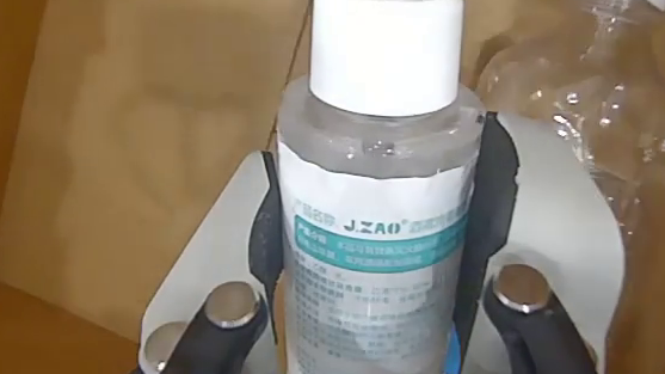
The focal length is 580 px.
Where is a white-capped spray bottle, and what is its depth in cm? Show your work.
Pixel: (380, 133)
Endpoints: (279, 120), (477, 152)
Size in pixels = sqrt((477 - 279)^2 + (152 - 120)^2) = 201 px
True size ≈ 3.4 cm
Distance = focal length * true size / size in pixels = 580 * 3.4 / 201 = 9.8 cm
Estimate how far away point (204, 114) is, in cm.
23.4
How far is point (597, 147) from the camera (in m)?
0.15
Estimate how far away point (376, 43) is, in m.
0.09
